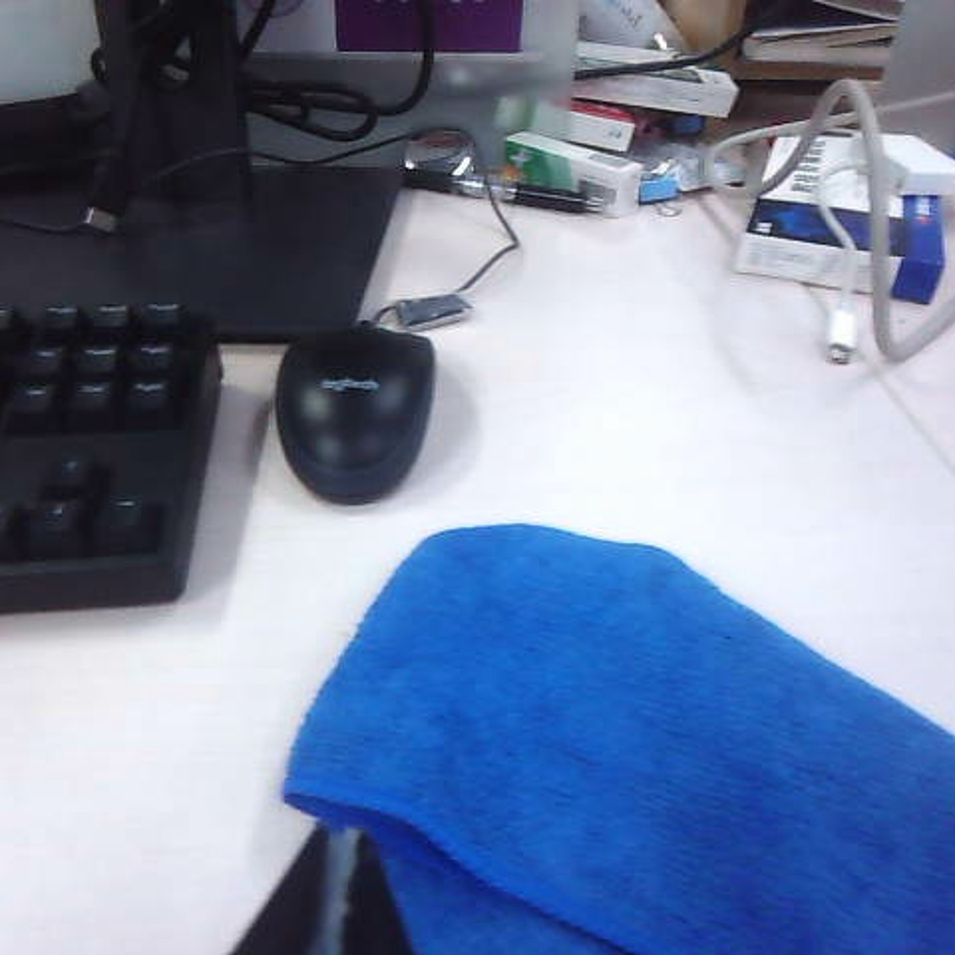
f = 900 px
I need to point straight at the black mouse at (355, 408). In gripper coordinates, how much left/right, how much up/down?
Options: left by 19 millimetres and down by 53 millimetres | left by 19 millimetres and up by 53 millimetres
left by 19 millimetres and down by 53 millimetres

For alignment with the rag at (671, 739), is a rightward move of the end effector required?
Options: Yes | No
Yes

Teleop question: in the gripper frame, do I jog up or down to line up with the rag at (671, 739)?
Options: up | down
down

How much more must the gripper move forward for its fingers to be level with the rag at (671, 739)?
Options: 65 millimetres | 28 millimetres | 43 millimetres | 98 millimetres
98 millimetres

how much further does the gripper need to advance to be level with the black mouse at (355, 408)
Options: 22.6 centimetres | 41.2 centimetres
22.6 centimetres

